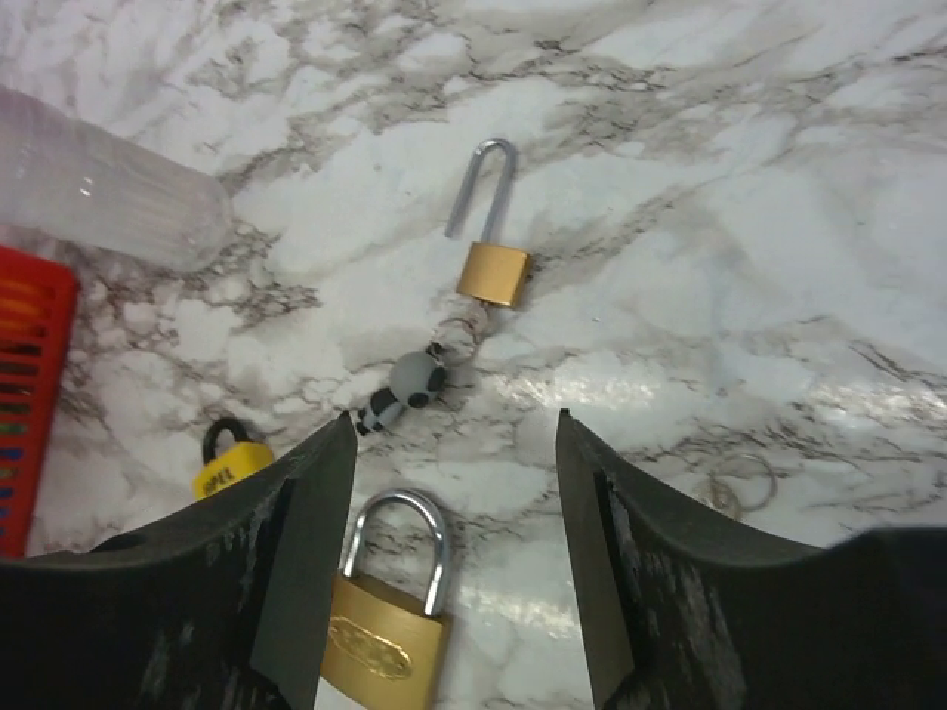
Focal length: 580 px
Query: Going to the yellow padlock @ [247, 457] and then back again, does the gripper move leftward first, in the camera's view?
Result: yes
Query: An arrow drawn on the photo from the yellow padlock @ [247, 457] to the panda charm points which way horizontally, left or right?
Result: right
